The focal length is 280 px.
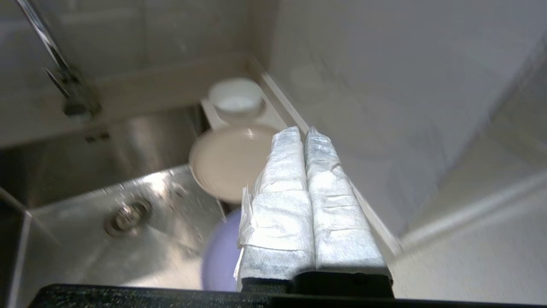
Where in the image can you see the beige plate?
(228, 160)

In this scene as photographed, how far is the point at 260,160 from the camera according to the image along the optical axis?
1.848 ft
